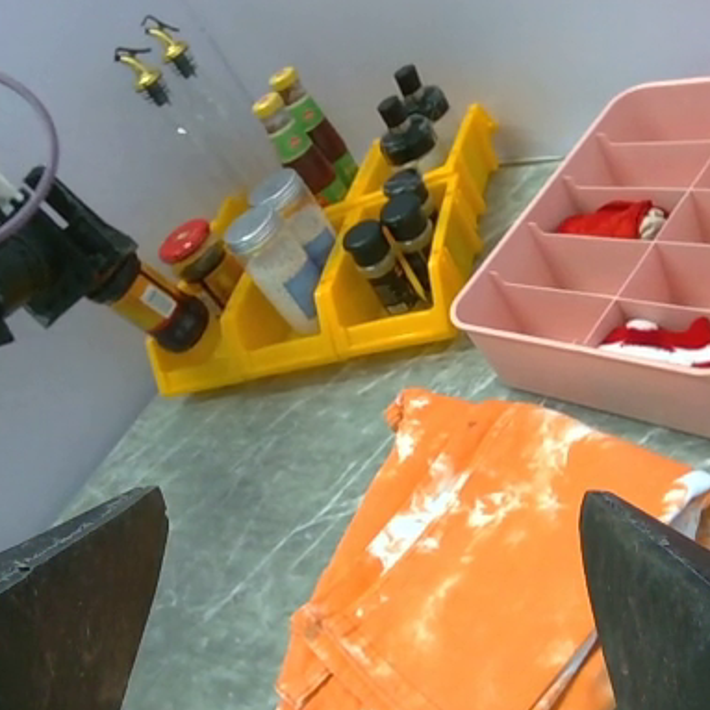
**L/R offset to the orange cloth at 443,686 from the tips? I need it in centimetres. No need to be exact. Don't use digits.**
Right by three centimetres.

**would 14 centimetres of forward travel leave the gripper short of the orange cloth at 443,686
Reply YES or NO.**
NO.

